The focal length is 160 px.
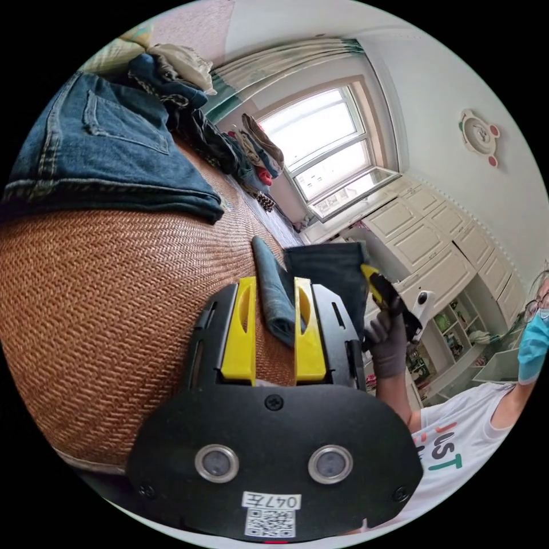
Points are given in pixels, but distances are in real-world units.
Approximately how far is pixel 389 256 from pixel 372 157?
2523 millimetres

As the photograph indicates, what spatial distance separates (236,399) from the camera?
46mm

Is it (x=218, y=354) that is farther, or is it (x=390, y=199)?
(x=390, y=199)

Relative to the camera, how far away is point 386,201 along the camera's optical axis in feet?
7.85

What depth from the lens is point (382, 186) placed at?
98.90 inches

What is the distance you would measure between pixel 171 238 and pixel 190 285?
61mm

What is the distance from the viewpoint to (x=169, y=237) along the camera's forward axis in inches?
6.17

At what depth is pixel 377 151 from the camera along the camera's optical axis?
244.7 cm

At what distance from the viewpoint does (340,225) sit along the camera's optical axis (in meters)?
2.71

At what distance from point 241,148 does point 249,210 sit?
51.0cm

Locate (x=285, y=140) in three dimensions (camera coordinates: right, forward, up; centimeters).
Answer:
(16.0, 237.9, 258.9)

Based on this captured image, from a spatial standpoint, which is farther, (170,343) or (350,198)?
(350,198)

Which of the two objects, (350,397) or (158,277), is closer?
(350,397)

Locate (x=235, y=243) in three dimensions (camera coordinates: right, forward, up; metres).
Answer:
(-0.094, 0.355, 0.078)

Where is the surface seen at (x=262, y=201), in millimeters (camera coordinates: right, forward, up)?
(-124, 1335, 686)

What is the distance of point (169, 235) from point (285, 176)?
2971mm

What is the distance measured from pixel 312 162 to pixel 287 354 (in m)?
3.49

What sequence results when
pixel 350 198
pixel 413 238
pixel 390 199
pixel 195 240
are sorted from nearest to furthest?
pixel 195 240 < pixel 413 238 < pixel 390 199 < pixel 350 198

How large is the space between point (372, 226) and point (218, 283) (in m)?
2.97

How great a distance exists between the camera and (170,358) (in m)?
0.10

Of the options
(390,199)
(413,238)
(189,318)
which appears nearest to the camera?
(189,318)

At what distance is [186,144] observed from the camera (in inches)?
15.82

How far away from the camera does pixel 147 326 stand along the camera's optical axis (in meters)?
0.09
